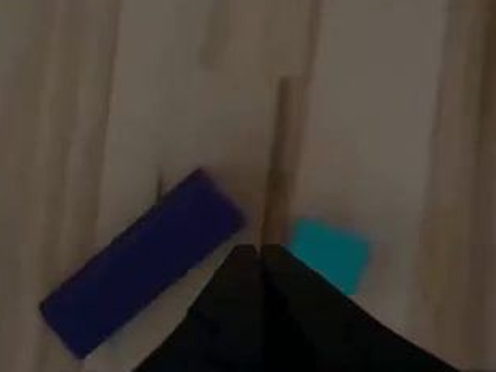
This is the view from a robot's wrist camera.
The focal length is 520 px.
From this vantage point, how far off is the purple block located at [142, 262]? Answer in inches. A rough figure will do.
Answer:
7 inches
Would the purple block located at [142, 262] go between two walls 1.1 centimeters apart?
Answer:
No
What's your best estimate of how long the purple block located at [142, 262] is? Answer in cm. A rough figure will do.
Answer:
7 centimeters
